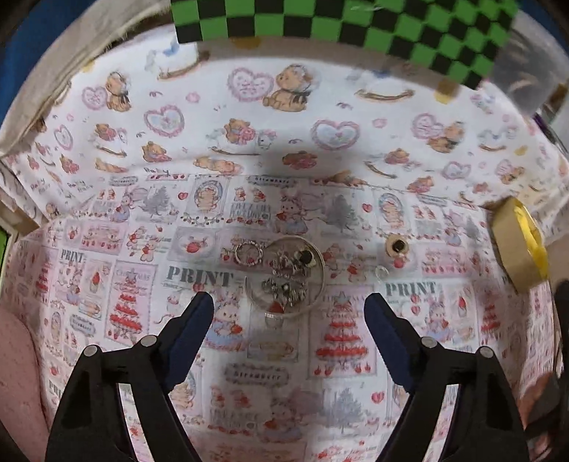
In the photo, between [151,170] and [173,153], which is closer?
[173,153]

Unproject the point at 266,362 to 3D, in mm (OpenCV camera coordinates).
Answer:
(-12, 90, 136)

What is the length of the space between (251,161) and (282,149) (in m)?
0.035

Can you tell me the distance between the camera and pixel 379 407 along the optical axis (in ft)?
0.393

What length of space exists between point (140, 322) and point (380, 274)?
19.7cm

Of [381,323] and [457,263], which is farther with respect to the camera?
[457,263]

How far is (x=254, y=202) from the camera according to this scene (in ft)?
0.634

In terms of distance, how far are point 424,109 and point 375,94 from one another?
3.9 centimetres

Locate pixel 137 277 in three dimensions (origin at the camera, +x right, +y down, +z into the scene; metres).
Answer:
(-0.121, 0.038, 0.156)

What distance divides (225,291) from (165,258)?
5.9 cm

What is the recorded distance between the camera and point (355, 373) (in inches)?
5.31

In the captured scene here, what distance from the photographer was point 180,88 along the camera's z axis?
0.117 m

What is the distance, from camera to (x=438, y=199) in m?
0.209

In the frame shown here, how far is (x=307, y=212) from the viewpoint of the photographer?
0.634ft

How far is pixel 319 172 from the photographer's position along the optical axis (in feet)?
0.641

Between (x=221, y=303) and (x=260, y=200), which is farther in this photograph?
(x=260, y=200)

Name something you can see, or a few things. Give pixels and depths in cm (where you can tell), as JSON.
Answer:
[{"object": "beaded ring", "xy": [247, 253]}, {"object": "small clear round dish", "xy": [317, 282]}, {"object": "dark stone", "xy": [397, 244], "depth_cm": 18.4}]

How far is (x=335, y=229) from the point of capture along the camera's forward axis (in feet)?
0.616
